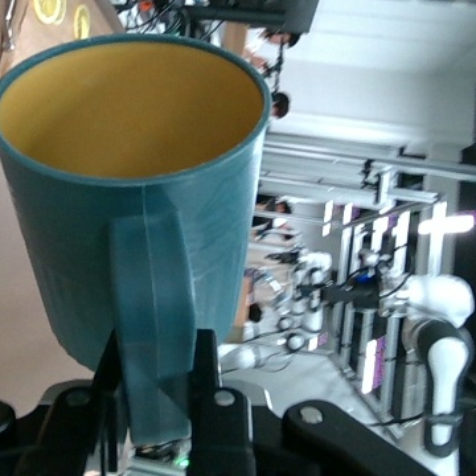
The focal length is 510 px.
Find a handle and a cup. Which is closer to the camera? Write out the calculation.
Handle: pixel (151, 267), depth ≈ 11.1 cm
Cup: pixel (127, 135), depth ≈ 18.4 cm
Compare the depths: 11.1 < 18.4
Answer: handle
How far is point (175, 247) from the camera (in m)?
0.11
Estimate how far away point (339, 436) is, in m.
0.10
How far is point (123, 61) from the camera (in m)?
0.17
